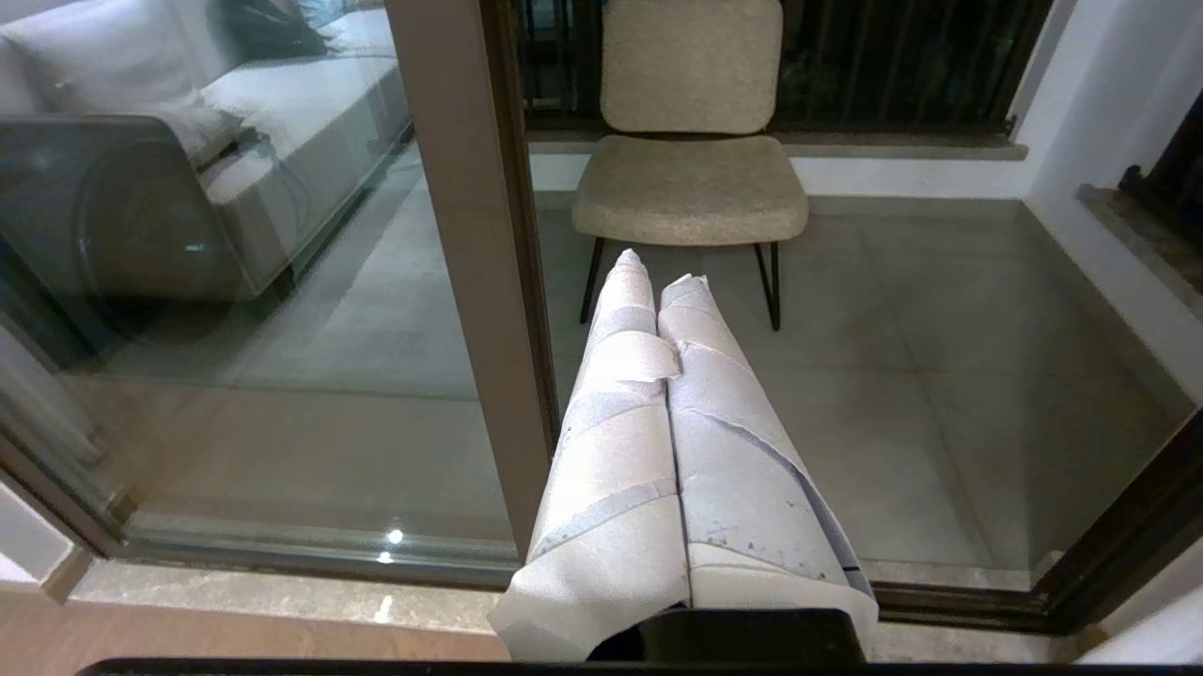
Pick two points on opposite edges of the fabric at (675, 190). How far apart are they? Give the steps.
Real size: about 63.4 cm
Opposite edges: (577, 190), (803, 191)
Size in pixels = sqrt((803 - 577)^2 + (191 - 190)^2) = 226 px
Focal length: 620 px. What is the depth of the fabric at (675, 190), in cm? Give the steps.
Depth = focal length * real size / size in pixels = 620 * 63.4 / 226 = 173.9 cm
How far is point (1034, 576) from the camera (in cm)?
127.4
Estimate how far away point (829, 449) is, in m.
1.56
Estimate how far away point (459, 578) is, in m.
1.23
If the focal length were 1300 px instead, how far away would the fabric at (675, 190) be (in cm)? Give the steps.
Depth = focal length * real size / size in pixels = 1300 * 63.4 / 226 = 364.7 cm
